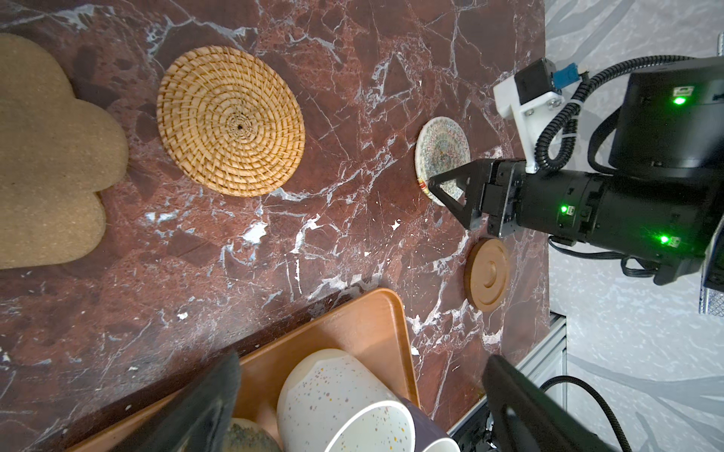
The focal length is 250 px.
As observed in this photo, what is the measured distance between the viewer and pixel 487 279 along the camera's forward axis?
40.5 cm

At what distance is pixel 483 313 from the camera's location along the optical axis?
0.417 m

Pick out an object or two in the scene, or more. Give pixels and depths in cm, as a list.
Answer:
- rattan coaster [231, 121]: 20.0 cm

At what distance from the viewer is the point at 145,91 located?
0.175 meters

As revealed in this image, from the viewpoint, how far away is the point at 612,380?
0.552 m

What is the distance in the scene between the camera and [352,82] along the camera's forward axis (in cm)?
25.9

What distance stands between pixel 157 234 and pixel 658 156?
1.113 feet

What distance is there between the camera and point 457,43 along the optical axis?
343 mm

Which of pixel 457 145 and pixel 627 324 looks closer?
pixel 457 145

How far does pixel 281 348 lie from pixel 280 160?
159mm

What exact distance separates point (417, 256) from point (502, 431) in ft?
0.811

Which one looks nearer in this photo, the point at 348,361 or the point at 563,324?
the point at 348,361

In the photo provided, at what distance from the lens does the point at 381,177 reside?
0.940ft

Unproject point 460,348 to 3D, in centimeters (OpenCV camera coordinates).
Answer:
(15.2, 17.7, 38.8)

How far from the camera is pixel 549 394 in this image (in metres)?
0.581

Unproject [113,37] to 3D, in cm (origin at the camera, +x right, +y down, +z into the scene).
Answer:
(-16.0, -11.3, 16.4)

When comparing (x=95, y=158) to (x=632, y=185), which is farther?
(x=632, y=185)

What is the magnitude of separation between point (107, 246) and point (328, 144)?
0.181 meters
